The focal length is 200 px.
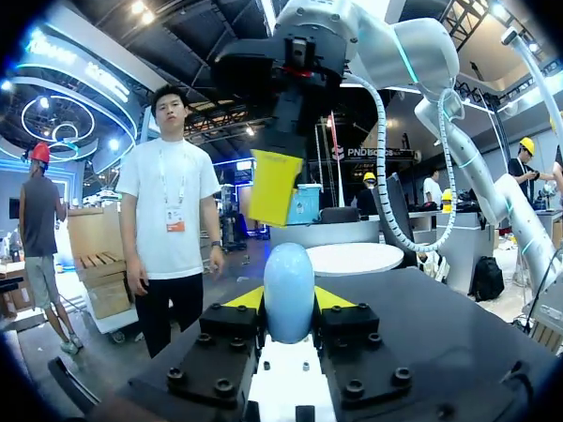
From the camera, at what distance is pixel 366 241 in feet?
4.743

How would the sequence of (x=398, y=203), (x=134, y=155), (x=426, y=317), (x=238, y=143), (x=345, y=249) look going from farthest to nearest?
(x=238, y=143)
(x=345, y=249)
(x=398, y=203)
(x=134, y=155)
(x=426, y=317)

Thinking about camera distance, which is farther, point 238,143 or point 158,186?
point 238,143

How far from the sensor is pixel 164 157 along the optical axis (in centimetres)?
71.3

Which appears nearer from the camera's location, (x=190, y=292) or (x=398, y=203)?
(x=190, y=292)

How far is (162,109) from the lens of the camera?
0.666 metres

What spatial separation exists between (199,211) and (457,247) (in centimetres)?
229.9

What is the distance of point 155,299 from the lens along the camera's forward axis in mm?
654

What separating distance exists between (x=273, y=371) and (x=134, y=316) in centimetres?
154.7

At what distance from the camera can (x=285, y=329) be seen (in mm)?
77

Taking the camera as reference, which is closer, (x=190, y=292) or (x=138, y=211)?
(x=138, y=211)

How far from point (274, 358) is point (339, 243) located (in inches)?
51.05

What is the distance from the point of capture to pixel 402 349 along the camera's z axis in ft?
0.728

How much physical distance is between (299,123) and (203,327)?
122 mm

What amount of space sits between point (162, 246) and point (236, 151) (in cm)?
621.1

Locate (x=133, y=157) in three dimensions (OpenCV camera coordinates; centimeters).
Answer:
(-63.1, -23.0, 64.5)

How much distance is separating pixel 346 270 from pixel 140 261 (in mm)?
852

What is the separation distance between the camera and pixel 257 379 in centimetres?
20.2

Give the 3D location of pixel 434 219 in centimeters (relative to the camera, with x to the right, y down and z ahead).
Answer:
(215.1, 11.8, 216.5)

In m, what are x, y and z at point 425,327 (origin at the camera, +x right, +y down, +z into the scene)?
(0.277, 0.227, 0.256)

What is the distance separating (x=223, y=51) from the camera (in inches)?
4.64

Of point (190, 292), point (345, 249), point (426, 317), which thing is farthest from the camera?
point (345, 249)

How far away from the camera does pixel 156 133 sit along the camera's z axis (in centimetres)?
289.7
